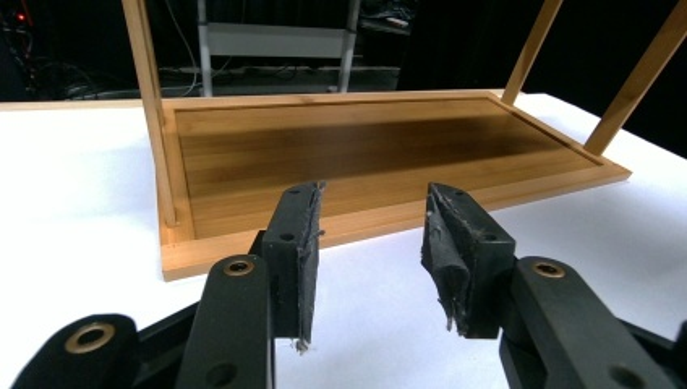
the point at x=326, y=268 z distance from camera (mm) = 223
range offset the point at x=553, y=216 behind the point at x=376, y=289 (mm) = 93
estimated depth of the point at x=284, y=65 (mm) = 2254
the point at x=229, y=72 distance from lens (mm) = 2091
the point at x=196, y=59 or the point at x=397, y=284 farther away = point at x=196, y=59
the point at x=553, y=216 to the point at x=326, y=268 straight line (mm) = 216
